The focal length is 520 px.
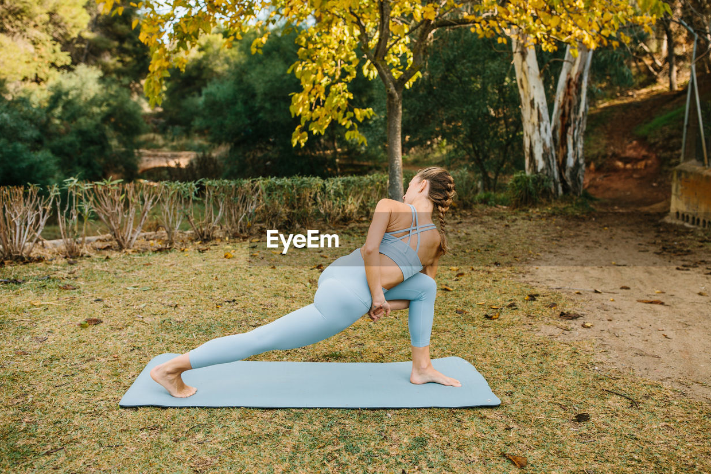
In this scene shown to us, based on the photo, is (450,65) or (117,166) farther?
(117,166)

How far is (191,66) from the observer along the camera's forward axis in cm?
3415

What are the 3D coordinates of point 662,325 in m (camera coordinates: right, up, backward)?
(2.67, -0.76, -4.52)

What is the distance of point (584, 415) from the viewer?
9.68ft

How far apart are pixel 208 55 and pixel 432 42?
25.5m

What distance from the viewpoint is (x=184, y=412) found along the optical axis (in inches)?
115

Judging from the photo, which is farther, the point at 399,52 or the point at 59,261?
the point at 399,52

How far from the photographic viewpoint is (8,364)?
3498 millimetres

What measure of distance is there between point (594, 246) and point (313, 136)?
1309cm

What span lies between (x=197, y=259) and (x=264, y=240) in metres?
1.59

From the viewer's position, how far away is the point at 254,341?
2.89 metres

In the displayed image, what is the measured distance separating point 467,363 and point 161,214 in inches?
218

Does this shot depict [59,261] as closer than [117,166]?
Yes

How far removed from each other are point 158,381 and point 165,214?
16.4ft

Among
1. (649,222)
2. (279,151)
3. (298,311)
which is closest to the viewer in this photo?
(298,311)

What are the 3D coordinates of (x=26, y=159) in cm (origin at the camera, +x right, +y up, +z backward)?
(-999, 236, -1594)

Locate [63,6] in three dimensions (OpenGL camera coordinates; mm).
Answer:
(-13057, 10299, -23509)

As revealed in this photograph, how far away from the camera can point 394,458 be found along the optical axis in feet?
8.33

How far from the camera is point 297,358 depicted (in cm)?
386

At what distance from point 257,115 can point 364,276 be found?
58.4 feet

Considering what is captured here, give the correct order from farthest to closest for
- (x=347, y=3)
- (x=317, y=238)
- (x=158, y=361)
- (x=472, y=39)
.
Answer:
(x=472, y=39) > (x=317, y=238) > (x=347, y=3) > (x=158, y=361)

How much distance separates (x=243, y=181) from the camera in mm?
8290

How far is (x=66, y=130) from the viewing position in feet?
65.7
